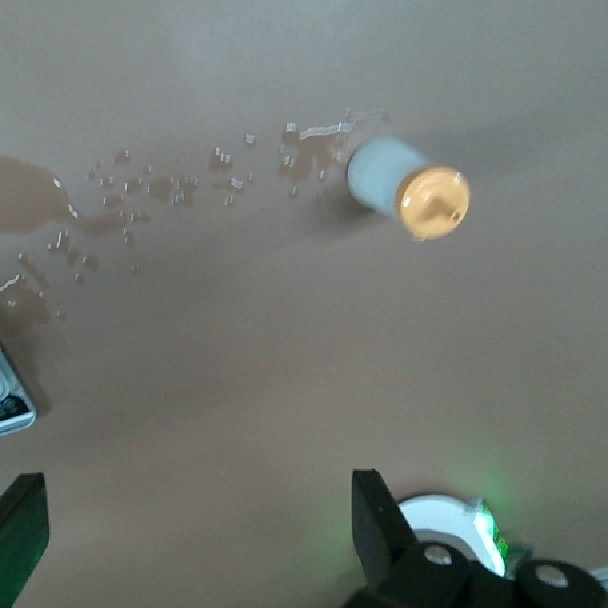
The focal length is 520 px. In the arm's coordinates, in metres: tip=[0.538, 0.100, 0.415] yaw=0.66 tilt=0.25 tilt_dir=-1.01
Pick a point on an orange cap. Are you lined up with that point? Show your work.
Orange cap: pixel (432, 202)
Going straight down, the gripper lands at: (230, 204)
Error right in the picture: about 0.159 m
Error up in the picture: about 0.034 m
Picture right, in the arm's axes = (cos(yaw), sin(yaw)) = (cos(0.66), sin(0.66)) = (0.790, 0.613)
Picture up, in the arm's axes = (-sin(yaw), cos(yaw)) = (-0.613, 0.790)
Move = error right * picture right + error up * picture up = 0.159 * (0.790, 0.613) + 0.034 * (-0.613, 0.790) = (0.105, 0.124) m
New position = tip + move = (0.538, 0.100) + (0.105, 0.124) = (0.643, 0.224) m
Distance to move = sqrt(0.105^2 + 0.124^2) = 0.162 m
Lined up (within 0.02 m)? 0.162 >= 0.02, so no
